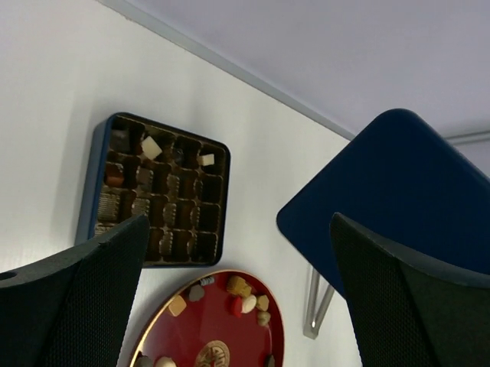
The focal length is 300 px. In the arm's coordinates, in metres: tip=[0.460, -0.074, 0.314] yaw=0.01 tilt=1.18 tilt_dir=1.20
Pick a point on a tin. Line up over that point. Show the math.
Tin: pixel (88, 198)
Going straight down, the gripper lands at: (84, 228)
Offset right in the image ≈ 0.000 m
Offset up in the image ≈ 0.034 m
Image right, in the arm's axes = (cos(yaw), sin(yaw)) = (cos(0.01), sin(0.01)) = (1.000, 0.010)
Image up, in the arm's axes = (-sin(yaw), cos(yaw)) = (-0.010, 1.000)
Move = offset right × image right + offset up × image up = 0.000 × (1.000, 0.010) + 0.034 × (-0.010, 1.000) = (0.000, 0.034) m
Target = tip + move = (0.460, -0.074) + (0.000, 0.034) = (0.460, -0.040) m
Length of the move = √(0.000² + 0.034²) = 0.034 m
Lined up already (within 0.02 m)? 0.034 ≥ 0.02, so no
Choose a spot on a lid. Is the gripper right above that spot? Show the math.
Lid: pixel (399, 190)
Going straight down, the gripper lands at: (84, 228)
Offset right in the image ≈ 0.167 m
Offset up in the image ≈ 0.029 m
Image right, in the arm's axes = (cos(yaw), sin(yaw)) = (cos(0.01), sin(0.01)) = (1.000, 0.010)
Image up, in the arm's axes = (-sin(yaw), cos(yaw)) = (-0.010, 1.000)
Move = offset right × image right + offset up × image up = 0.167 × (1.000, 0.010) + 0.029 × (-0.010, 1.000) = (0.167, 0.031) m
Target = tip + move = (0.460, -0.074) + (0.167, 0.031) = (0.627, -0.043) m
Length of the move = √(0.167² + 0.031²) = 0.170 m
Lined up (within 0.02 m)? 0.170 ≥ 0.02, so no
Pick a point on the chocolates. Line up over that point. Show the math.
Chocolates: pixel (246, 301)
Going straight down, the gripper lands at: (84, 228)
Offset right in the image ≈ 0.270 m
Offset up in the image ≈ -0.123 m
Image right, in the arm's axes = (cos(yaw), sin(yaw)) = (cos(0.01), sin(0.01)) = (1.000, 0.010)
Image up, in the arm's axes = (-sin(yaw), cos(yaw)) = (-0.010, 1.000)
Move = offset right × image right + offset up × image up = 0.270 × (1.000, 0.010) + (-0.123) × (-0.010, 1.000) = (0.271, -0.120) m
Target = tip + move = (0.460, -0.074) + (0.271, -0.120) = (0.731, -0.194) m
Length of the move = √(0.271² + (-0.120)²) = 0.296 m
Lined up already (within 0.02 m)? 0.296 ≥ 0.02, so no
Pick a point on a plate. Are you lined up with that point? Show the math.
Plate: pixel (207, 322)
Going straight down, the gripper lands at: (84, 228)
Offset right in the image ≈ 0.196 m
Offset up in the image ≈ -0.146 m
Image right, in the arm's axes = (cos(yaw), sin(yaw)) = (cos(0.01), sin(0.01)) = (1.000, 0.010)
Image up, in the arm's axes = (-sin(yaw), cos(yaw)) = (-0.010, 1.000)
Move = offset right × image right + offset up × image up = 0.196 × (1.000, 0.010) + (-0.146) × (-0.010, 1.000) = (0.197, -0.144) m
Target = tip + move = (0.460, -0.074) + (0.197, -0.144) = (0.657, -0.218) m
Length of the move = √(0.197² + (-0.144)²) = 0.244 m
Lined up (within 0.02 m)? 0.244 ≥ 0.02, so no
